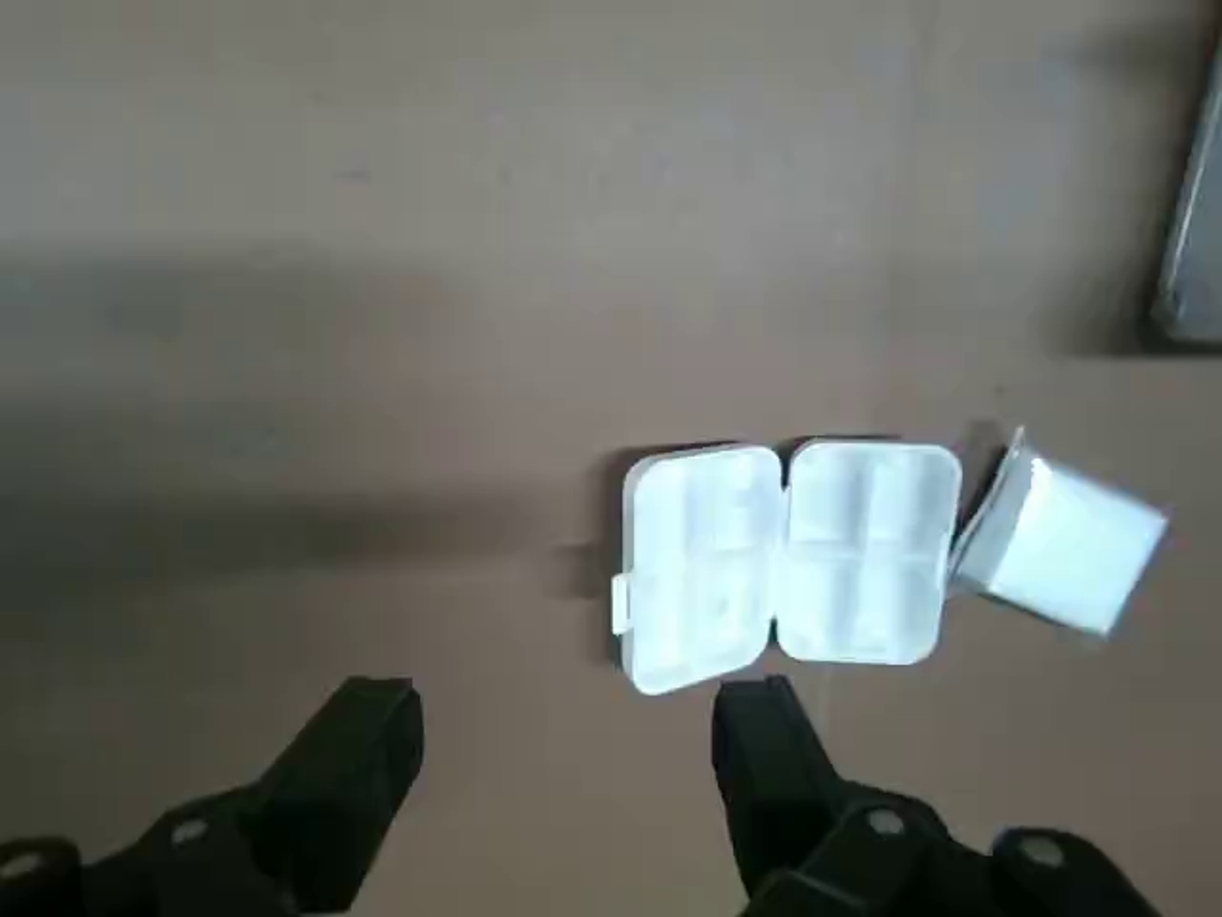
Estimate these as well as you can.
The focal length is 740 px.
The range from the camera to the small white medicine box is 35.1cm.
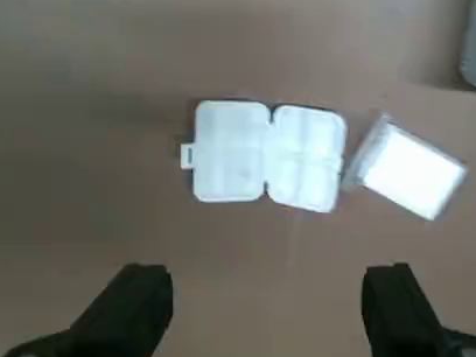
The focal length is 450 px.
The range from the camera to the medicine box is 48.4cm.
